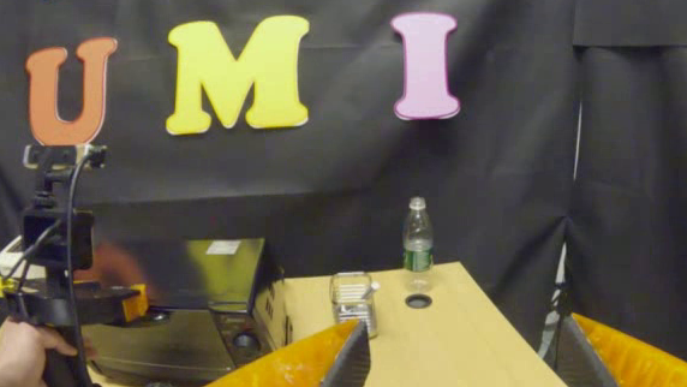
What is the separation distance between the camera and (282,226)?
97.6cm

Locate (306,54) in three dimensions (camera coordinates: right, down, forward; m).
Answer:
(-0.108, -0.380, 0.895)

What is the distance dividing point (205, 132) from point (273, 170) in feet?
0.676

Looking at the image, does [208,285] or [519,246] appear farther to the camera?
[519,246]

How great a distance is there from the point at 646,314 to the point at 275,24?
1272 mm

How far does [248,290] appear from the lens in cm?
50.8

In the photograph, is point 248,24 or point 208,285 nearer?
point 208,285

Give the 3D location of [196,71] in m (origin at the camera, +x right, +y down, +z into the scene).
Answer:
(-0.391, -0.328, 0.874)

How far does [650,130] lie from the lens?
2.255 feet

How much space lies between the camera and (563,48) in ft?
2.966

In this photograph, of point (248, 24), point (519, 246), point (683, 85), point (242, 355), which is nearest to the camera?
point (242, 355)

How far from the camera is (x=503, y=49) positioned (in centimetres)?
92.7

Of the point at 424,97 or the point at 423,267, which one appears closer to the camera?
the point at 423,267

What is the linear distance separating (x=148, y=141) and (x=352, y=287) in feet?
2.160

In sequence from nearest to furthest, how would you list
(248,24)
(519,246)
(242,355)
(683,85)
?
(242,355), (683,85), (248,24), (519,246)

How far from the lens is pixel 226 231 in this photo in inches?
38.05

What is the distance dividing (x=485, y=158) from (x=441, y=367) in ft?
2.214

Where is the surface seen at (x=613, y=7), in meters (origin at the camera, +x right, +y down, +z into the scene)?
(0.688, -0.586, 0.731)

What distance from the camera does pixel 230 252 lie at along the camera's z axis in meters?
0.624

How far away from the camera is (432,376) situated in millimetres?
517

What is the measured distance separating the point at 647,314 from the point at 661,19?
2.853 ft

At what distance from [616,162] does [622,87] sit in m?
0.236

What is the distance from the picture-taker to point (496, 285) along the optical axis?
3.571 feet
